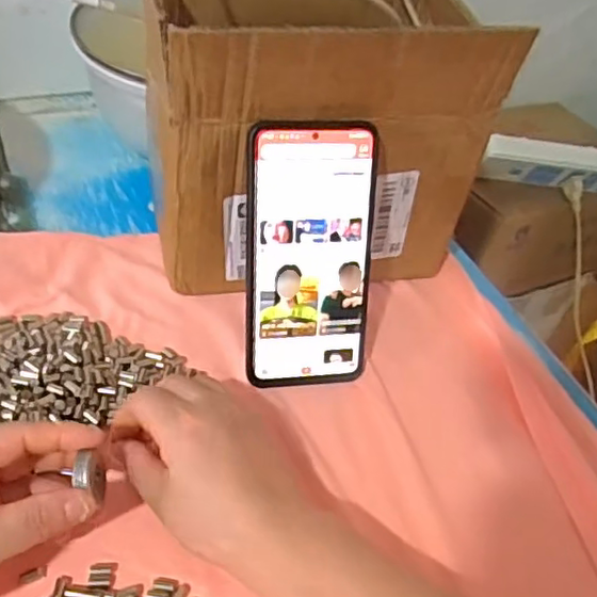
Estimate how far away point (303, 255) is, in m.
0.405
